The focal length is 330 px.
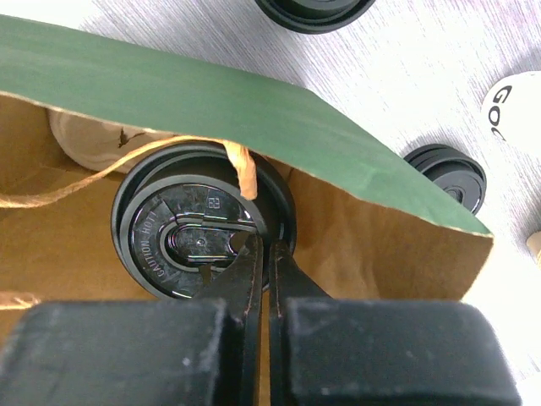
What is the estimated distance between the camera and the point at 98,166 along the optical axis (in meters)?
0.289

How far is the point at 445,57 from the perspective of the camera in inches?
12.30

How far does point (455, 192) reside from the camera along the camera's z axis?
1.069 feet

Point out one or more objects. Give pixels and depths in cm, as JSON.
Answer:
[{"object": "takeout coffee", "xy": [199, 233], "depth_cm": 14.8}]

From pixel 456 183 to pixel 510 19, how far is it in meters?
0.157

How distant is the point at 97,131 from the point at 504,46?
1.251 ft

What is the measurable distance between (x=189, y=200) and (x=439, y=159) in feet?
0.877

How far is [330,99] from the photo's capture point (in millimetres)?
320

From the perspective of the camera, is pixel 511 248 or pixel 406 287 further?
pixel 511 248

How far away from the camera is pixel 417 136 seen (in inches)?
13.49

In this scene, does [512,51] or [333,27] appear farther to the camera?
[512,51]

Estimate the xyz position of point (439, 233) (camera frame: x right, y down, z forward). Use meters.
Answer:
(0.043, 0.008, 0.085)

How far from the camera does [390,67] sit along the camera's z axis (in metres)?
0.312

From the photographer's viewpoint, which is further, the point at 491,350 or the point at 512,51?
the point at 512,51

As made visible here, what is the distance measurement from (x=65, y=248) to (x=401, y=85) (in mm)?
313

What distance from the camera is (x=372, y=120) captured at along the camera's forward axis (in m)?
0.332

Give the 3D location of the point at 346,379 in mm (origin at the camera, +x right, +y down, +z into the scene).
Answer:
(7, 16, 29)

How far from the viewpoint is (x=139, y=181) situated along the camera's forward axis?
147 millimetres
